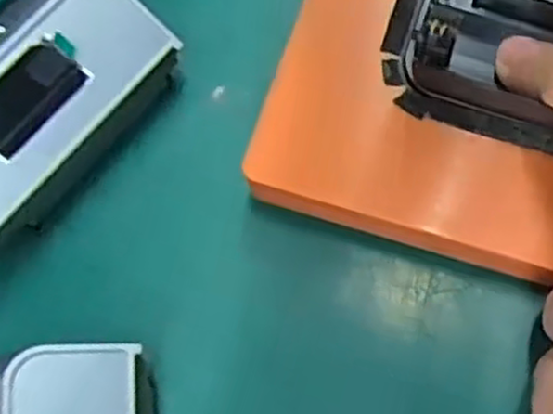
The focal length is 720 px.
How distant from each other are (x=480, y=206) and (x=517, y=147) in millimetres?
19

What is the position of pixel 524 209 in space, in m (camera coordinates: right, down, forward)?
(0.062, 0.000, 0.175)

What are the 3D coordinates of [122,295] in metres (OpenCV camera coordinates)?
(-0.039, 0.024, 0.199)

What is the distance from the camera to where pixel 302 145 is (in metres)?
0.19

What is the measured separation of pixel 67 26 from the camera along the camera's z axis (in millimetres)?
197

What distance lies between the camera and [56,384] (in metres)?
0.17

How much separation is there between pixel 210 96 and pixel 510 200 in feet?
0.30

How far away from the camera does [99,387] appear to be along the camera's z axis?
172 millimetres

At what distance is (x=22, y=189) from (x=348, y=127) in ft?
0.27

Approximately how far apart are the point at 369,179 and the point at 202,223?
0.05 meters

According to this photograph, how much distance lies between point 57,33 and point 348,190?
8.2 centimetres

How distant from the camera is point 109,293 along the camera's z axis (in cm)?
19.9

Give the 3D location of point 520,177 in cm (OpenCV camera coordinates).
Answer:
(6.2, -0.8, 17.8)

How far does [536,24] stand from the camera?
0.629 ft

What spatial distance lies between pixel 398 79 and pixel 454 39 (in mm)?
20

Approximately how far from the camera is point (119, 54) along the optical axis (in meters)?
0.20

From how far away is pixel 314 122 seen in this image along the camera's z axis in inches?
7.51

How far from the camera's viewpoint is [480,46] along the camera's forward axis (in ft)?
0.63
